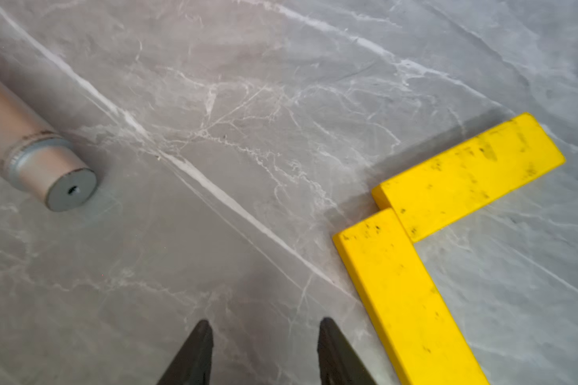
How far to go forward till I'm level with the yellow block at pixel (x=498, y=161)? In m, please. 0.060 metres
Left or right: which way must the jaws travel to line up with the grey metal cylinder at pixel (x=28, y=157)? left
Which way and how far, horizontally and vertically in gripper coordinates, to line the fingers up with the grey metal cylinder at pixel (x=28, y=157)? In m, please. left: 0.111 metres and up: 0.041 metres
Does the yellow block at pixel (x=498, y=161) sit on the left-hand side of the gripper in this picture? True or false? false
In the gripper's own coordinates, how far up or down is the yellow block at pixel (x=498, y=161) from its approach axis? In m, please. up: 0.037 metres
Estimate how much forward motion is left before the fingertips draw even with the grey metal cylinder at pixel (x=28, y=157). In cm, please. 5.3 centimetres
